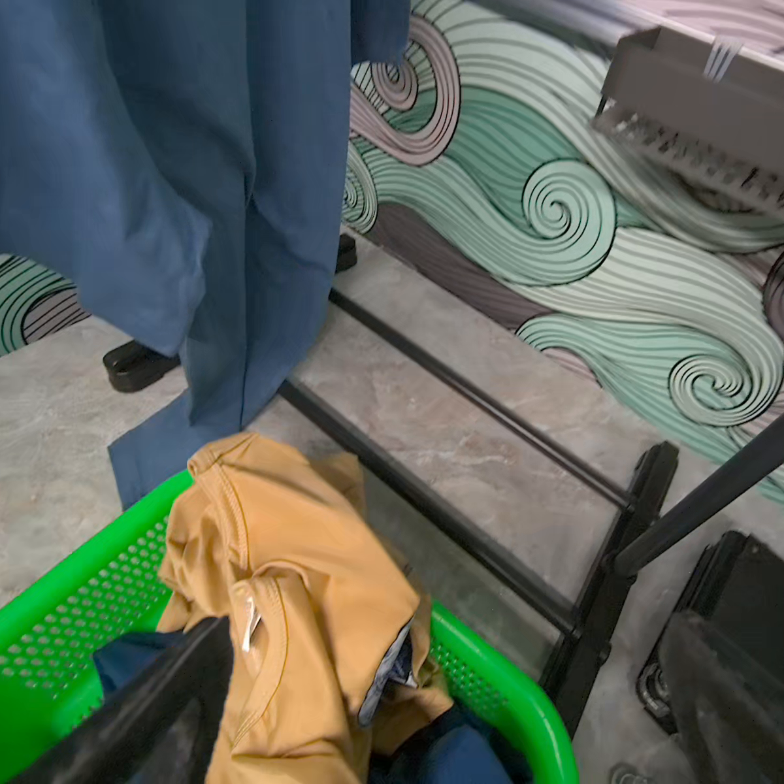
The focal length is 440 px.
end effector tip to the green basket near (11,690) distance (mm):
384
